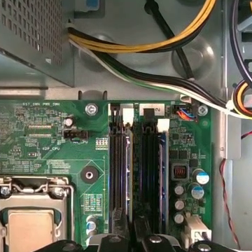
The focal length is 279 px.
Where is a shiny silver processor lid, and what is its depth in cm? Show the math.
Position in the image: (32, 231)
Endpoints: (6, 234), (53, 233)
Size in pixels = √((53 − 6)² + (234 − 233)²) = 47 px
True size ≈ 3.1 cm
Depth = focal length × true size / size in pixels = 279 × 3.1 / 47 = 18.4 cm
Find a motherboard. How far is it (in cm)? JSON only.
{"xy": [29, 143], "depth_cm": 18.4}
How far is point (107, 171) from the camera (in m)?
0.183
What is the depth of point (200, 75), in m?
0.193
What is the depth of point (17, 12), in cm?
8.4
